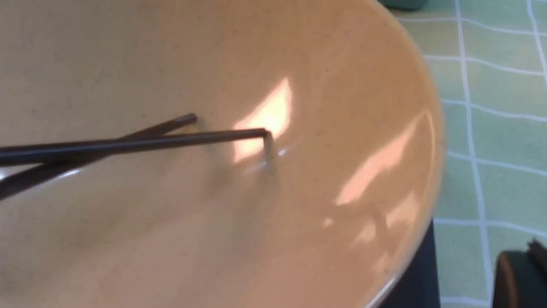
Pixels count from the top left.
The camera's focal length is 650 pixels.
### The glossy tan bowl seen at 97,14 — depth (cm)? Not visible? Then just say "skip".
Roughly 25.0 centimetres

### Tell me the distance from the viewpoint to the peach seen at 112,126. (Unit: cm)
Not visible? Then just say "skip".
skip

